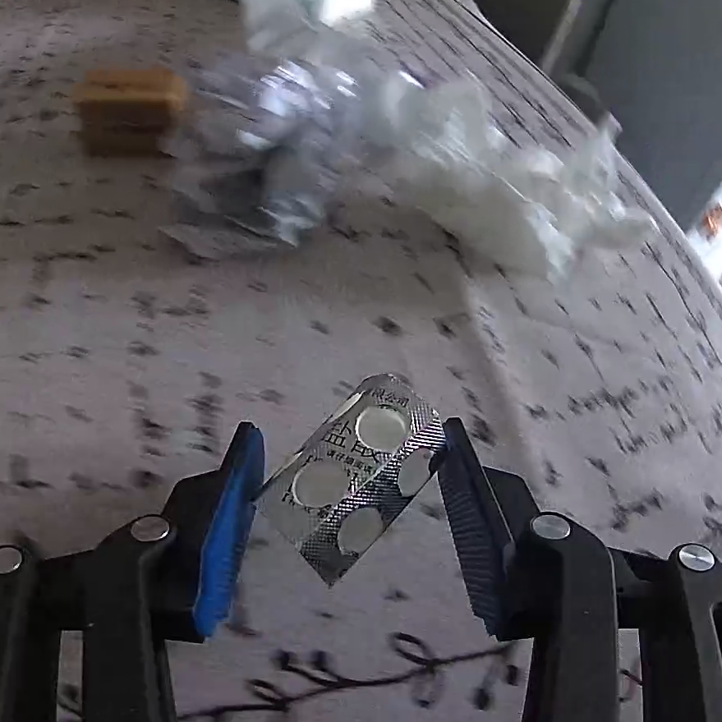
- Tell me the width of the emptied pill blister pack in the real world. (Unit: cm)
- 2.4 centimeters
